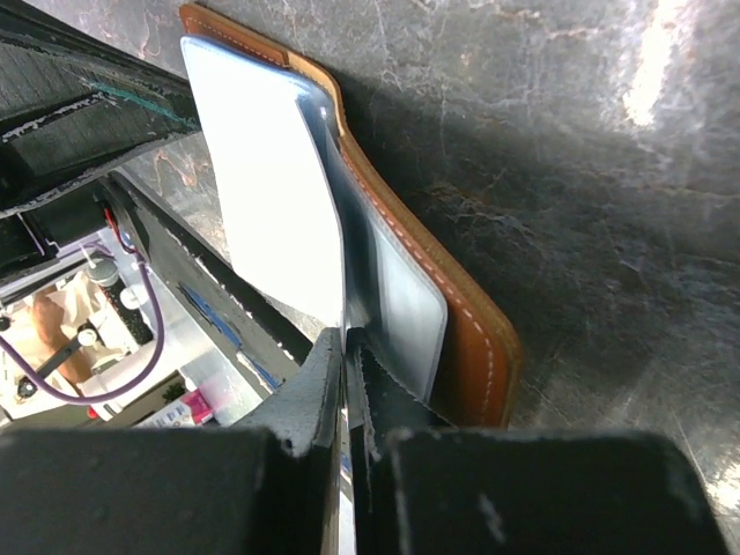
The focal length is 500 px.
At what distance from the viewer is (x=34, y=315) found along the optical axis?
4.702ft

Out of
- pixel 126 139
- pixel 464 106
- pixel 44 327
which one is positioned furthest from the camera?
pixel 44 327

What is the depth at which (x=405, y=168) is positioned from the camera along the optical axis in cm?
11.7

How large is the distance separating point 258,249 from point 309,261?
3.4cm

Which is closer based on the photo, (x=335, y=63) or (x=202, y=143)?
(x=335, y=63)

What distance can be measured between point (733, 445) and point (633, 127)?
2.27 inches

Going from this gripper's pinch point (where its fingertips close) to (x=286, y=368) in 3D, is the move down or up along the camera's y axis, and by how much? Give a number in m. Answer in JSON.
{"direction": "down", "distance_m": 0.037}

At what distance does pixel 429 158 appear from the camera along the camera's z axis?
0.358 ft

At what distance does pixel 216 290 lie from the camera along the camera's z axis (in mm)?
337

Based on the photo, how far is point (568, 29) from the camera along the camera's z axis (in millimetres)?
73

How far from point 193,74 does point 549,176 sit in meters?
0.12

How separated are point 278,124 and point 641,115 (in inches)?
3.70

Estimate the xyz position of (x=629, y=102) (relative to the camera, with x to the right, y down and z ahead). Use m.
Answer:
(0.037, -0.025, 0.072)

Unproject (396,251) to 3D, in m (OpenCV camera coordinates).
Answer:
(0.006, -0.006, 0.113)

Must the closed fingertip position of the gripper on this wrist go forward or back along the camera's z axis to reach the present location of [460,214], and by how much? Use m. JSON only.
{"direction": "back", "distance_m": 0.039}

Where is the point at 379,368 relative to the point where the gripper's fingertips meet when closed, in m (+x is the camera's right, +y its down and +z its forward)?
(0.009, 0.002, -0.041)

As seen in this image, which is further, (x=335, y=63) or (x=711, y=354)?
(x=335, y=63)

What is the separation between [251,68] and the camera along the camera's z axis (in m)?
0.13

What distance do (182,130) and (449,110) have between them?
4.64 inches

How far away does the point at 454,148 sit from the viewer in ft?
0.33

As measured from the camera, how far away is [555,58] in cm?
7.6

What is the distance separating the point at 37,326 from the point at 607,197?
1689mm

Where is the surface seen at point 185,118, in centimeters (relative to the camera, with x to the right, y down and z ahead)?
(-6.6, -5.7, 17.6)

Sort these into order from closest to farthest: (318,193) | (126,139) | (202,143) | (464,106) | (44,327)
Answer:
(464,106) → (318,193) → (126,139) → (202,143) → (44,327)

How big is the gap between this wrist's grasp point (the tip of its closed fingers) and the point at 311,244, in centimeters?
3.1

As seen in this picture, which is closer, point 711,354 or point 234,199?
point 711,354

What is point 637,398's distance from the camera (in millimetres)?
98
